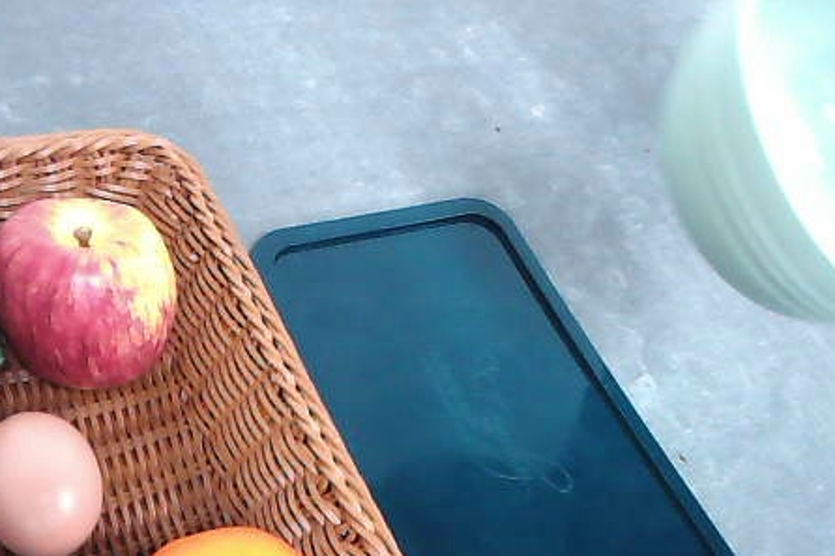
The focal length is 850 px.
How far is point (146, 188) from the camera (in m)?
0.388
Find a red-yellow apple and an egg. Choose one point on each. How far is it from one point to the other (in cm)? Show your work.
Red-yellow apple: at (83, 266), depth ≈ 31.6 cm
Egg: at (36, 476), depth ≈ 30.2 cm
Difference across the image ≈ 7.8 cm
Depth difference = 31.6 − 30.2 = 1.4 cm
Straight-line distance = √(difference across the image² + depth difference²) = √(7.8² + 1.4²) = 7.9 cm
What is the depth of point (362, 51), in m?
0.564
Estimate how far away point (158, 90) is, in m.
0.496
